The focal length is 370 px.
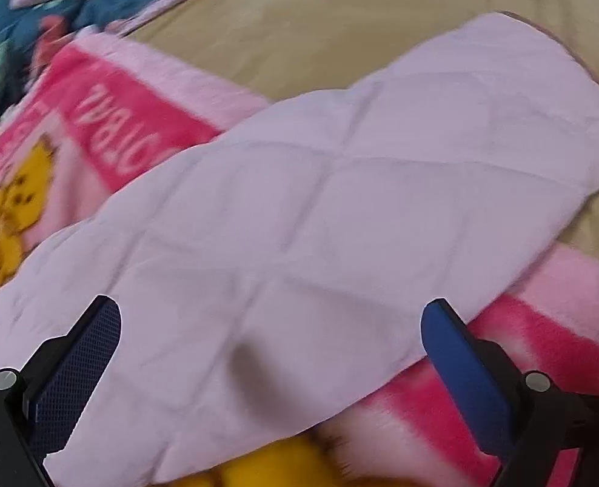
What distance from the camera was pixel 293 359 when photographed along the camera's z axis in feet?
0.459

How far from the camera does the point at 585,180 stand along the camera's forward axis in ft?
0.454

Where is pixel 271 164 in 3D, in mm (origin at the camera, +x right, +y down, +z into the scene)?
(-14, -41, 188)

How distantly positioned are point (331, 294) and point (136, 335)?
9.0 centimetres

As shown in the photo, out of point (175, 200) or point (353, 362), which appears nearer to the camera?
point (353, 362)

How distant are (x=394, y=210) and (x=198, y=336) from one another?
0.100m

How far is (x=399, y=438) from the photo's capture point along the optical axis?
0.129 metres

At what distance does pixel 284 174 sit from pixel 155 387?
0.118m

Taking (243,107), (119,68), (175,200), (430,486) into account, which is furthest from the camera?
(119,68)

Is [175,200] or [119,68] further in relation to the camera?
[119,68]

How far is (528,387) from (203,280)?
5.29 inches

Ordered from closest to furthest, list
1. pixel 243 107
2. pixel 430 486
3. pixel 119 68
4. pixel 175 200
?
pixel 430 486, pixel 175 200, pixel 243 107, pixel 119 68

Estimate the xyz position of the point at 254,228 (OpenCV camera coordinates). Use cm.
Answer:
(-2.1, -0.7, 17.0)

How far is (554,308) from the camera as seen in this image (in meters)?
0.138

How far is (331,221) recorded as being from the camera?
165 millimetres

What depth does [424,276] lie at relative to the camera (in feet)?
0.470

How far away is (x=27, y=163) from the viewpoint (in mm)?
335

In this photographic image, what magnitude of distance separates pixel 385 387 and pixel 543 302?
0.266ft

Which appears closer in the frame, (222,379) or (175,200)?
(222,379)

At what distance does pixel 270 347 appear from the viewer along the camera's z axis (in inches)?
5.61

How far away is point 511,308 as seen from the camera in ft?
0.480

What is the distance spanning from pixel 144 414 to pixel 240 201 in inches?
4.36

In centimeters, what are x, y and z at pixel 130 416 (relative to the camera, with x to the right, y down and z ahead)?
(-7.3, 7.9, 14.1)
